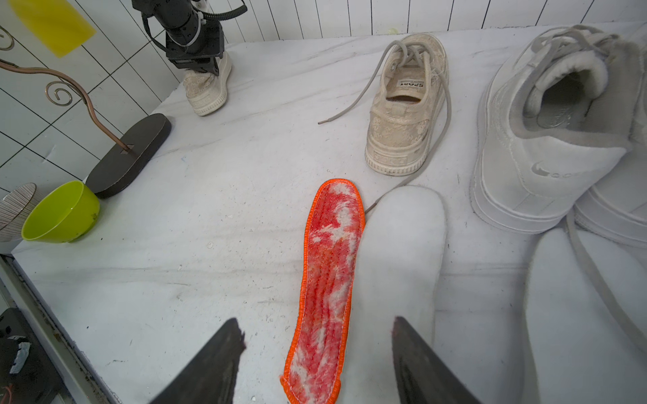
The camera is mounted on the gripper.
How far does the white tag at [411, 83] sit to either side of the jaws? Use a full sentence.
Lining my fingers up with the white tag at [411, 83] takes a sideways move of 12.7 centimeters right.
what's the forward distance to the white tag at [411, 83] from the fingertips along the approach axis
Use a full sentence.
For the fingertips to be even with the white tag at [411, 83], the arm must advance 27.5 centimeters.
